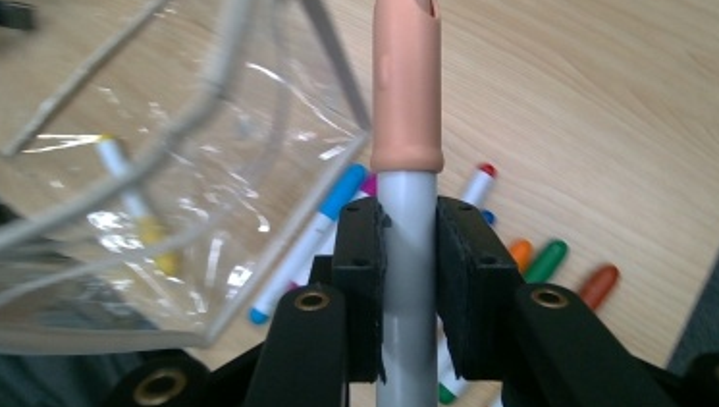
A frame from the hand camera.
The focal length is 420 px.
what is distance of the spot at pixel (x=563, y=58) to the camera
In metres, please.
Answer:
0.341 metres
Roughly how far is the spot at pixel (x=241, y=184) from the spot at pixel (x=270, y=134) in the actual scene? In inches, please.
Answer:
1.9 inches
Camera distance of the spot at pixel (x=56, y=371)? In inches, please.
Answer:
12.4 inches
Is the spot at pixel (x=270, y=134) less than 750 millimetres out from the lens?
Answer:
yep
